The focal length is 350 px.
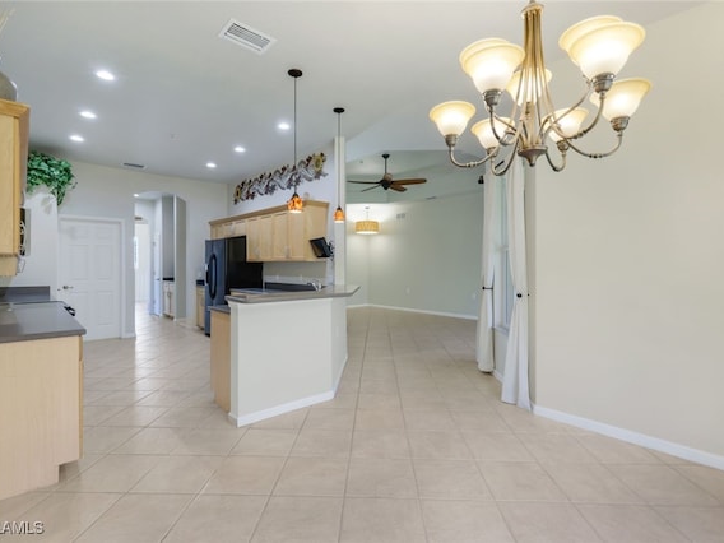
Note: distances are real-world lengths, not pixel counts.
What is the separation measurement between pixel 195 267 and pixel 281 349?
5.18 meters

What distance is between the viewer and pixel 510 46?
4.82ft

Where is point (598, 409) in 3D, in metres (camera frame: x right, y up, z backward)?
(1.82, -1.07, -2.72)

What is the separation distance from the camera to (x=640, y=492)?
2002 millimetres

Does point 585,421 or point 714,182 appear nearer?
point 714,182

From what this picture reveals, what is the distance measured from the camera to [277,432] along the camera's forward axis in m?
2.69

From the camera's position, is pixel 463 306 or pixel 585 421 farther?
pixel 463 306

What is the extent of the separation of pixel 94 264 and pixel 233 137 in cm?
351

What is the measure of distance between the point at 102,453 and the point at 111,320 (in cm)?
446

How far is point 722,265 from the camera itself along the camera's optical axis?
224 cm

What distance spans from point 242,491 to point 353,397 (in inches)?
60.5

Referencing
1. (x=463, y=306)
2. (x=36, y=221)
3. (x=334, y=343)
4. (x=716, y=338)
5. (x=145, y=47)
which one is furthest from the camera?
(x=463, y=306)

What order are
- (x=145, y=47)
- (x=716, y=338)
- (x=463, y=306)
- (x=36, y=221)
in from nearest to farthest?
(x=716, y=338)
(x=145, y=47)
(x=36, y=221)
(x=463, y=306)

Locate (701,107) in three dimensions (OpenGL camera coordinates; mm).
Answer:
(2230, 1075, -2313)

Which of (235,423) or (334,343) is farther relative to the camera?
(334,343)

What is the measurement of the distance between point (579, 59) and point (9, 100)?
2735 millimetres

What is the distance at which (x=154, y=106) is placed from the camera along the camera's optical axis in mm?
3786

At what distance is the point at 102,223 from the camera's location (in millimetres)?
6047

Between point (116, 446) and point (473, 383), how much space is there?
128 inches

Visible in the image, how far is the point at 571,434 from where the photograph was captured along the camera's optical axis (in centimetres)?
270

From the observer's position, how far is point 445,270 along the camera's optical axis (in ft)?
27.7

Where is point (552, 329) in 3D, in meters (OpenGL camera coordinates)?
(1.60, -0.49, -2.96)

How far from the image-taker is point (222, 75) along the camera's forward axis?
125 inches
